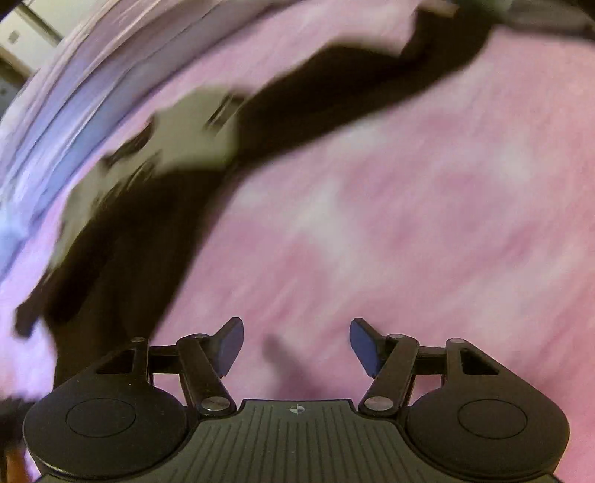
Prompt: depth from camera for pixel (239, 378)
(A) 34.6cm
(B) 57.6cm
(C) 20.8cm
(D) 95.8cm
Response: C

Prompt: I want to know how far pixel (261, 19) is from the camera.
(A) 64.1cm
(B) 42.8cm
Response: B

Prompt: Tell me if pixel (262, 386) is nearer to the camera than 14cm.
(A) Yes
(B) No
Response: B

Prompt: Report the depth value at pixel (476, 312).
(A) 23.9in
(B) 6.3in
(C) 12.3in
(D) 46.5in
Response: B

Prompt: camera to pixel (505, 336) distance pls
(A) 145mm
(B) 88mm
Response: A

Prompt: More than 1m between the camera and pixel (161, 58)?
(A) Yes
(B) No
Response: B

